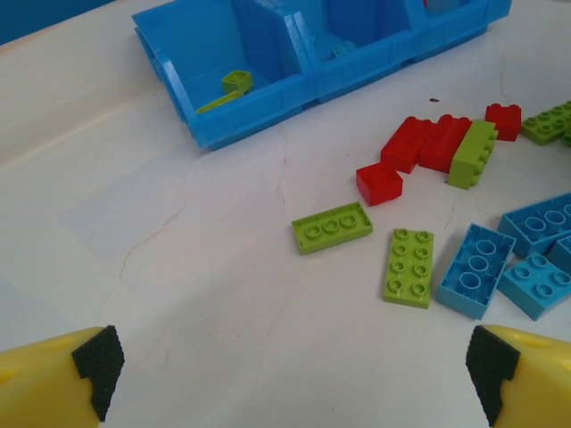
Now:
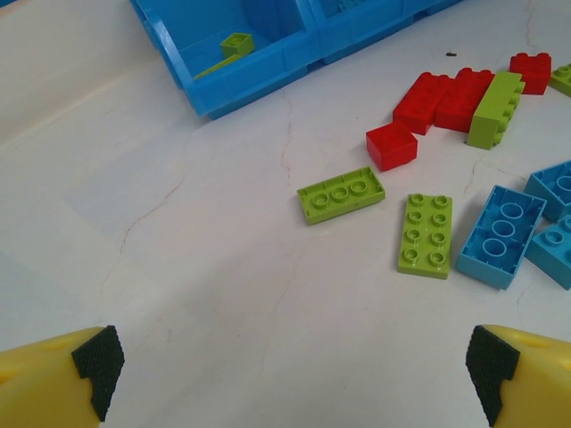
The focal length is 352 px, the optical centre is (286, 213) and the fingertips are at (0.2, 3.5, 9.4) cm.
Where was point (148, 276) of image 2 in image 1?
[147, 300]
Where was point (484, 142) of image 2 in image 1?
[463, 182]
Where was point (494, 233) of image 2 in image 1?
[470, 268]
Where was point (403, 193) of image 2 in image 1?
[389, 227]
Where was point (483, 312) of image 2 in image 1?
[460, 340]
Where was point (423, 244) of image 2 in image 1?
[406, 276]
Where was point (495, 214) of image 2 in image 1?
[471, 250]
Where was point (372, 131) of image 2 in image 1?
[362, 169]
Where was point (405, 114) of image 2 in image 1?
[392, 154]
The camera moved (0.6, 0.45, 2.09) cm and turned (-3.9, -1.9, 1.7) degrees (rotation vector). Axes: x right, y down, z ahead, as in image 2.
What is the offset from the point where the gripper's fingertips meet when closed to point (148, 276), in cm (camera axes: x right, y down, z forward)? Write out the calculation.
Match in image 1: (147, 300)
Lens distortion: small
Without the rotation = (147, 300) rotated by (3.9, 1.9, -1.7) degrees = (164, 278)
Parallax in x = 164 − 148 = 16 px
Pixels from centre = 164 − 286 = -122 px
Depth = (focal length × move right − pixels from centre × move ahead) ÷ parallax = (352 × 0.6 − (-122) × 2.09) ÷ 16 = (211.2 − (-254.98)) ÷ 16 = 466.18 ÷ 16 = 29.1 cm
Right of the camera = (x − centre x) × depth ÷ focal length = (148 − 286) × 29.1 ÷ 352 = -11.4 cm
Down from the camera = (y − centre y) × depth ÷ focal length = (276 − 213) × 29.1 ÷ 352 = 5.2 cm
From the fingertips = (right, down, depth) − fingertips = (-11.4, 5.2, 29.1) − (0.2, 3.5, 9.4) = (-11.6, 1.7, 19.7) cm
Between the fingers? no
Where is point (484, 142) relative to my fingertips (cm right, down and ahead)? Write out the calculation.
Match in image 1: (463, 182)
Lens distortion: small
Without the rotation = (463, 182) rotated by (3.9, 1.9, -1.7) degrees = (478, 151)
Parallax in y = 151 − 142 = 9 px, too small to triangulate
Estimated depth ≈ 28.3 cm
Right of the camera ≈ 16.2 cm
Down from the camera ≈ -5.8 cm
From the fingertips = (right, down, depth) − fingertips = (16.2, -5.8, 28.3) − (0.2, 3.5, 9.4) = (16.0, -9.3, 18.9) cm
Between the fingers? no
